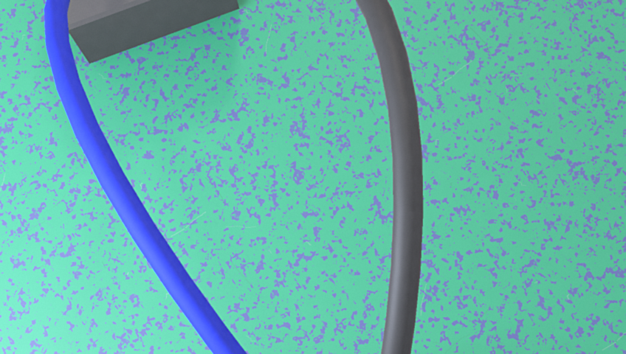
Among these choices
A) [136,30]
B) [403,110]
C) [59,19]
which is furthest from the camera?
[136,30]

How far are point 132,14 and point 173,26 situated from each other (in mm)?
44

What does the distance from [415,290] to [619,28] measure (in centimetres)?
35.1

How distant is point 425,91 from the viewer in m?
0.80

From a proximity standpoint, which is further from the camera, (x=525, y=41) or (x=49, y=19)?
(x=525, y=41)

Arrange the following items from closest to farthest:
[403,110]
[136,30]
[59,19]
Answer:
[403,110], [59,19], [136,30]

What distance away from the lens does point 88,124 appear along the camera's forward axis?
54.9cm

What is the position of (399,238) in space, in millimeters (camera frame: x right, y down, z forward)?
(29, 21, 496)

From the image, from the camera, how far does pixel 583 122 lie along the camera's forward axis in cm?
79.2

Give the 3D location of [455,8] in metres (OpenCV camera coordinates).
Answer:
(0.077, -0.092, 0.808)

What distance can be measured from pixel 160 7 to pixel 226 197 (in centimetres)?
10.7

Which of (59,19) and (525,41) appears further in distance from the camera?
(525,41)

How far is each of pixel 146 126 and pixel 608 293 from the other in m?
0.26

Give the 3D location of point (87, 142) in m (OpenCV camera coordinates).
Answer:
(-0.083, -0.013, 0.545)

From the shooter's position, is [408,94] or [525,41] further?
[525,41]

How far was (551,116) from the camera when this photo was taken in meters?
0.79

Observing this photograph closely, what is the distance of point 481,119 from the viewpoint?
79.5cm

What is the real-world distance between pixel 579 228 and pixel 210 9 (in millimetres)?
228

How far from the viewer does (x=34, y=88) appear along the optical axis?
0.81m

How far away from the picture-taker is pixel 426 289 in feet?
2.55

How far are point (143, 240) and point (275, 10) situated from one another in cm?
30.7

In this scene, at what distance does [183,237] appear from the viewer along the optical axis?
2.583 ft

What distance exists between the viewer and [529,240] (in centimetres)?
78.0
